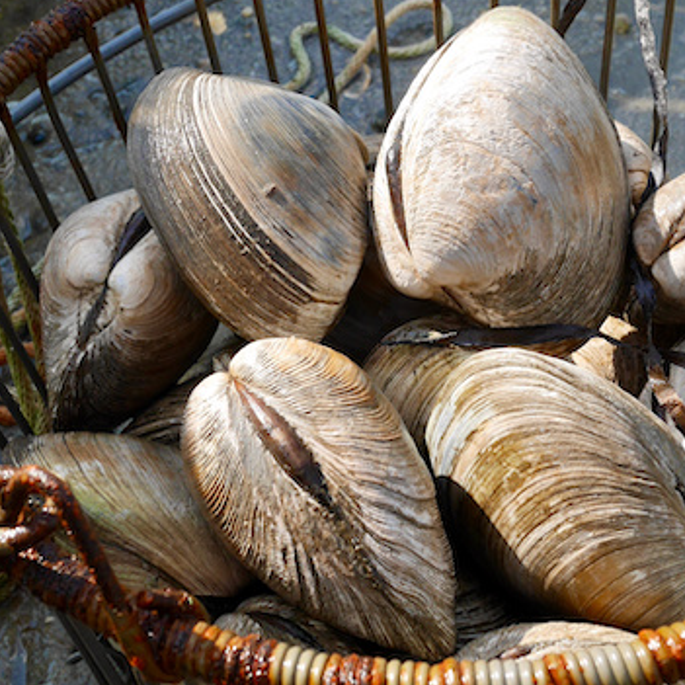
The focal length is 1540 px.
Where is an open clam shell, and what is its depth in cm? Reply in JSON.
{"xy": [322, 494], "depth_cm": 42.4}
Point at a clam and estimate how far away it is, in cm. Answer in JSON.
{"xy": [502, 180], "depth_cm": 48.0}
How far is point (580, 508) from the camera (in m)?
0.436
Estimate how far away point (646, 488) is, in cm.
43.9
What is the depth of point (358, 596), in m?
0.426
